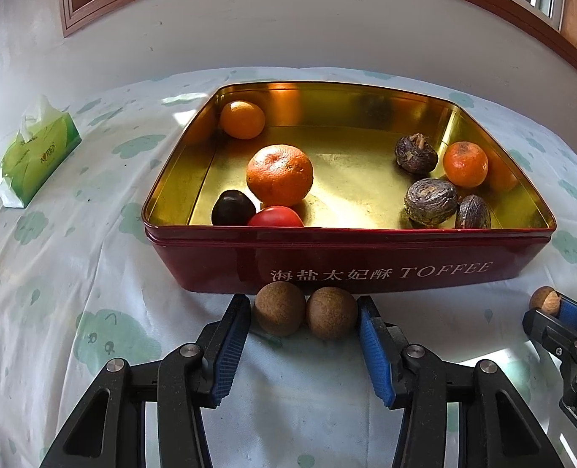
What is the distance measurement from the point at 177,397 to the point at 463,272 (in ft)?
0.467

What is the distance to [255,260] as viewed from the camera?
10.8 centimetres

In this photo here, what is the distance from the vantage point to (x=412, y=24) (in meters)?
0.371

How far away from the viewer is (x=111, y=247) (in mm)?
151

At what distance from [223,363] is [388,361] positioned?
0.054 metres

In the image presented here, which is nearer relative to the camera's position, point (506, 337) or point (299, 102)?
point (506, 337)

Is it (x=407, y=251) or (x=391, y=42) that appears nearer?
(x=407, y=251)

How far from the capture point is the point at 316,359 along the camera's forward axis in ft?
0.362

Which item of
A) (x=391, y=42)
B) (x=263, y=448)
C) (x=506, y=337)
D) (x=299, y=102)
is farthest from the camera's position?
(x=391, y=42)

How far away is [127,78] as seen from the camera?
1.690ft

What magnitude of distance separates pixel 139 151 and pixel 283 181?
184 mm

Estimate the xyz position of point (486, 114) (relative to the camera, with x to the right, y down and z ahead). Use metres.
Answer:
(0.342, -0.210, 0.318)

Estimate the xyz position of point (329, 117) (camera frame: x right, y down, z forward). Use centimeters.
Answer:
(3.9, -11.4, 23.3)

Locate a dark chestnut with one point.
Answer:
(232, 209)

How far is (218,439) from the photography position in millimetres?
85

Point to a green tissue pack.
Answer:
[36,149]

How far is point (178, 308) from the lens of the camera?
12.6 cm

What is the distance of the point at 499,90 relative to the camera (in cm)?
42.1

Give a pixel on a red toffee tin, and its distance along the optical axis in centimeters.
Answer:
[385,256], 10.4 centimeters

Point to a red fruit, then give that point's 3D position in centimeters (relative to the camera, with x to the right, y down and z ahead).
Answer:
[276, 216], at (-0.6, -0.8, 12.9)

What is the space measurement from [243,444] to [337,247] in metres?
0.096
